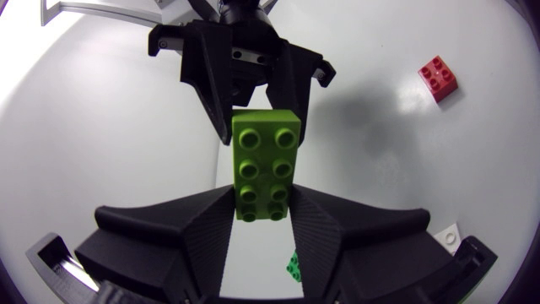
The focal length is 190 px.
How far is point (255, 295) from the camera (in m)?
0.28
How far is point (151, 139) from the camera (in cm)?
65.4
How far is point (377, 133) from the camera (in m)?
0.18
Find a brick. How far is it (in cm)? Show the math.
Location: (266, 170)
Edge pixels: (233, 165), (294, 165)
Apparent size = 294 - 233 = 61 px
Actual size ≈ 3.1 cm
Depth = focal length * actual size / apparent size = 190 * 3.1 / 61 = 9.7 cm
